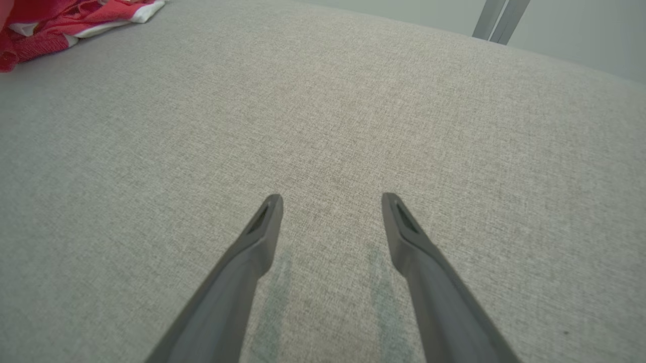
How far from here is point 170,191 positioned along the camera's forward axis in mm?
164

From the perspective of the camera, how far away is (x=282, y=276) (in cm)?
13.2

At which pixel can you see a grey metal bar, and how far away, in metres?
(503,21), 0.493 metres

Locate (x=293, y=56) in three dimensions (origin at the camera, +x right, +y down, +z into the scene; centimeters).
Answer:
(-2.8, -12.3, 24.6)

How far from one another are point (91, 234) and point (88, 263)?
0.063ft

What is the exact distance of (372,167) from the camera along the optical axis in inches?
6.52

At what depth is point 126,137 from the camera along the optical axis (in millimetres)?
194

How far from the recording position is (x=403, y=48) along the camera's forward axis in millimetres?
258

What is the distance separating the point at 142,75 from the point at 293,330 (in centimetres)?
26.9

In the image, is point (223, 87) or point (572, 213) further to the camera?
point (223, 87)

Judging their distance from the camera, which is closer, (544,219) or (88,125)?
(544,219)

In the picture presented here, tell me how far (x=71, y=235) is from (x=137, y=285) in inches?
2.66

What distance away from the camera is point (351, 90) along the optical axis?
0.695 feet

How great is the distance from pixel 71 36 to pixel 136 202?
297mm

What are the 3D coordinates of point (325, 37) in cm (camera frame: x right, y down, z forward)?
(0.4, -15.9, 27.3)

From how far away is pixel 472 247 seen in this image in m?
0.14

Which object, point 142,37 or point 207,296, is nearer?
point 207,296

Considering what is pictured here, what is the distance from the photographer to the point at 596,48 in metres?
0.44
